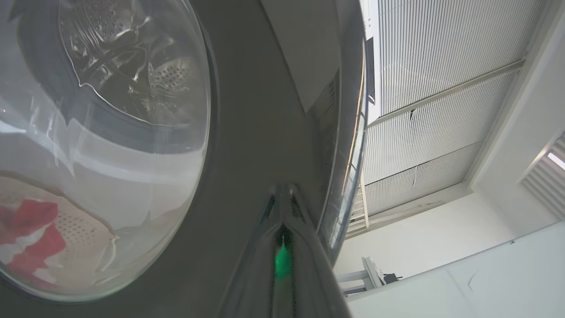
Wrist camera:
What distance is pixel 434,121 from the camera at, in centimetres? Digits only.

190.2

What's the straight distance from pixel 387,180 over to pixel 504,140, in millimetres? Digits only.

1161

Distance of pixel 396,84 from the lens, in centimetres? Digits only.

157.5

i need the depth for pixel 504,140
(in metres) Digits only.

2.001

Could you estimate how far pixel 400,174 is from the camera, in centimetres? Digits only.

236.5

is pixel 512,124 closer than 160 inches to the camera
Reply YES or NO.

YES

